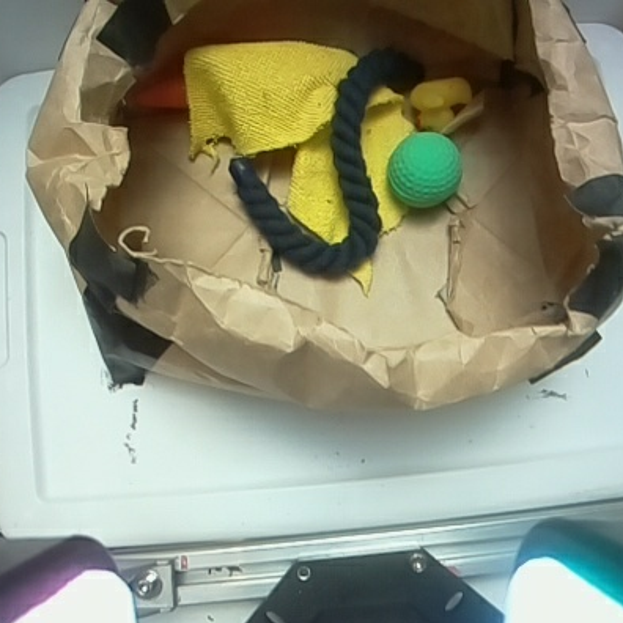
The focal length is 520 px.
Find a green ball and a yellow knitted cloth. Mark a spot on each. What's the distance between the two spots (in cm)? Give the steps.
Green ball: at (425, 165), depth ≈ 27.8 cm
Yellow knitted cloth: at (263, 95), depth ≈ 27.6 cm
Difference across the image ≈ 9.6 cm
Depth difference = 27.8 - 27.6 = 0.2 cm
Total distance = sqrt(difference across the image^2 + depth difference^2) = sqrt(9.6^2 + 0.2^2) = 9.6 cm
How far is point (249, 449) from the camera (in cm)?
30.4
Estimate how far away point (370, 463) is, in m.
0.303
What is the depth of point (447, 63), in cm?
30.4
